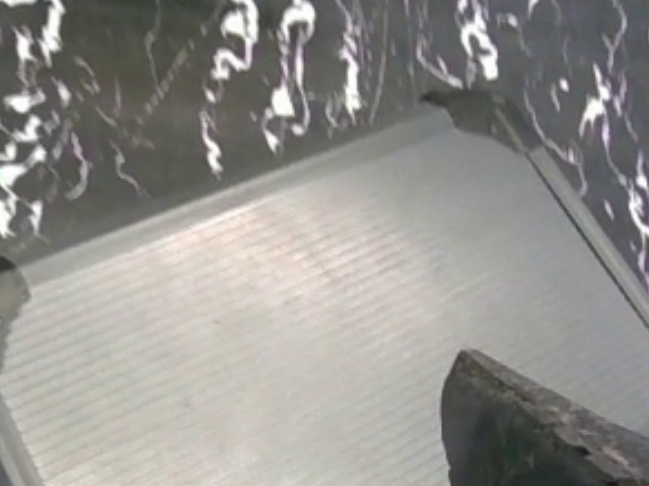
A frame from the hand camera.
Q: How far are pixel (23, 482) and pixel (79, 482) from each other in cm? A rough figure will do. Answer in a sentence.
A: The estimated distance from pixel (79, 482) to pixel (23, 482) is 2 centimeters.
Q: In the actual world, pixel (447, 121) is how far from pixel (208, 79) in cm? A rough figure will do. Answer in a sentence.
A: From pixel (447, 121) to pixel (208, 79) it is 16 centimeters.
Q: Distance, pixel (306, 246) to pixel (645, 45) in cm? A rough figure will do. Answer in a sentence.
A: The straight-line distance between pixel (306, 246) and pixel (645, 45) is 41 centimeters.
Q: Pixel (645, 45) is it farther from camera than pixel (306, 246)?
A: yes
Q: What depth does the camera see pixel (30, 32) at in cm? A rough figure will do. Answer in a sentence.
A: From the viewpoint of this photo, pixel (30, 32) is 55 centimeters away.
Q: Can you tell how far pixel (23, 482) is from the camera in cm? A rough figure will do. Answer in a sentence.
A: The picture puts pixel (23, 482) at a depth of 35 centimeters.
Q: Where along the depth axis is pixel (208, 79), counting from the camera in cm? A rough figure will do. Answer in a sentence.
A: Pixel (208, 79) has a depth from the camera of 58 centimeters.
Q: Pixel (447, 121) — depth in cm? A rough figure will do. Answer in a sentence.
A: The camera sees pixel (447, 121) at a depth of 50 centimeters.
